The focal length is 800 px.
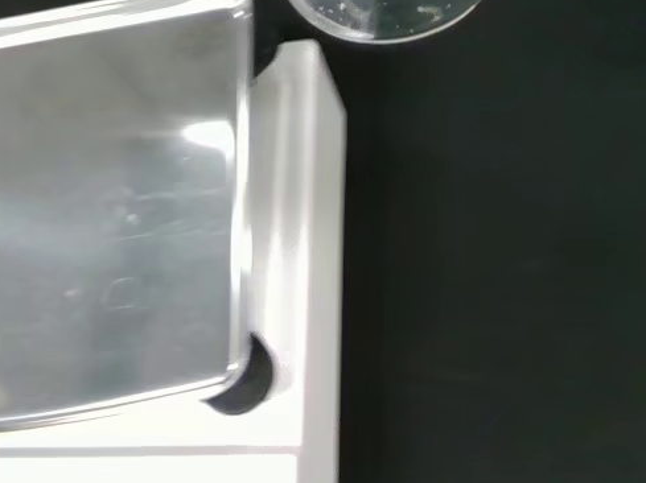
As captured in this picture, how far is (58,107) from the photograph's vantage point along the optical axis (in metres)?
0.30

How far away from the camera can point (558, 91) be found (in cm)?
33.7

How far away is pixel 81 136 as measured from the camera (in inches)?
11.43

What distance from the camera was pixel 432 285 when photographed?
311mm

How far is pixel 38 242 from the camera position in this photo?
274mm

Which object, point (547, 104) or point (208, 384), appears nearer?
point (208, 384)

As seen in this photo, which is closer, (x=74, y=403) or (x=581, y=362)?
(x=74, y=403)

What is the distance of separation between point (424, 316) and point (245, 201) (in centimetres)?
8.8

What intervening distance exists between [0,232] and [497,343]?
0.591ft

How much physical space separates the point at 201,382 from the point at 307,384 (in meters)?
0.04

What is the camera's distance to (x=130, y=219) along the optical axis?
269 millimetres

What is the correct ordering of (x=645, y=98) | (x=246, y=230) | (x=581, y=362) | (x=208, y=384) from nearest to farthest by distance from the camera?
1. (x=208, y=384)
2. (x=246, y=230)
3. (x=581, y=362)
4. (x=645, y=98)

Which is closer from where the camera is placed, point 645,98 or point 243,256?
point 243,256

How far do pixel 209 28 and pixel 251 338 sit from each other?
124 mm

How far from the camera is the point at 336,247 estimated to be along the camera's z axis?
1.009ft

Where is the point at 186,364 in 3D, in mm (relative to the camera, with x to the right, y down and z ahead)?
(-40, 37, 238)

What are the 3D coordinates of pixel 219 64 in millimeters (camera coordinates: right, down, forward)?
(-37, -64, 290)

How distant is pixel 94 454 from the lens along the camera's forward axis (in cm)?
25.1

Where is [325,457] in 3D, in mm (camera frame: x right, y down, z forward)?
(1, 71, 265)

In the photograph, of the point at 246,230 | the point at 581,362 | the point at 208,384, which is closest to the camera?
the point at 208,384

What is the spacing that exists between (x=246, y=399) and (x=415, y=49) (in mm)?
194

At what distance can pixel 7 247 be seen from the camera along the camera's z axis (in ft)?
0.91

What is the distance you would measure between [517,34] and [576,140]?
2.36 inches
